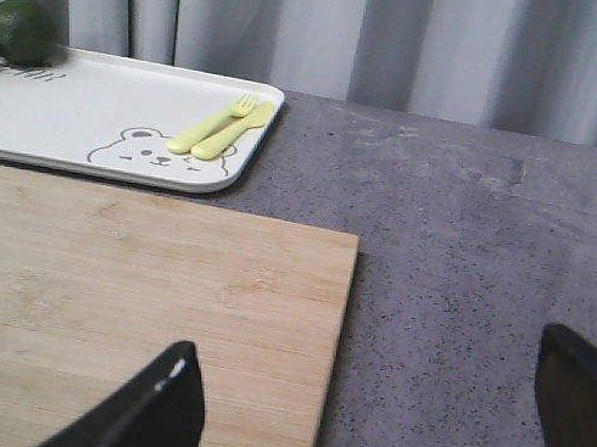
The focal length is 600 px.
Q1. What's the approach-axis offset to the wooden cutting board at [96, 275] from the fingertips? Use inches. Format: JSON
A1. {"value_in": 8.7}

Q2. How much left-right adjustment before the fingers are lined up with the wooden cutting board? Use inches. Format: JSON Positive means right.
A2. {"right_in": -6.3}

